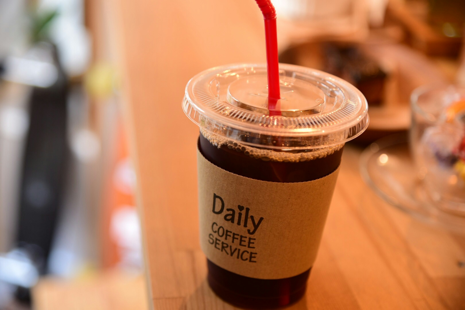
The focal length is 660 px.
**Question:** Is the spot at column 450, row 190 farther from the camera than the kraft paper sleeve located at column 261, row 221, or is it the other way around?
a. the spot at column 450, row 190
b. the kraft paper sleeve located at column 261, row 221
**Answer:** a

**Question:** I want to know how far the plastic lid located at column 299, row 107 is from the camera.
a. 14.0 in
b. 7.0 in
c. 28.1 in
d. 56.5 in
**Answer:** a

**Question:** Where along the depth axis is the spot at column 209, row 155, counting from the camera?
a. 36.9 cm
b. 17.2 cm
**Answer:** a

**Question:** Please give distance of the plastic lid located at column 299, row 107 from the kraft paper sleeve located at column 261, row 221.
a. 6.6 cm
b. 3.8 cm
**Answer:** a

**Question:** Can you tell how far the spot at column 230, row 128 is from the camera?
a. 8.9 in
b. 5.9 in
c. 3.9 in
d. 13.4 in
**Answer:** d

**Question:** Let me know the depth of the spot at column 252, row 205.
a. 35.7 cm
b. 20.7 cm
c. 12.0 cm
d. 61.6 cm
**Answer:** a

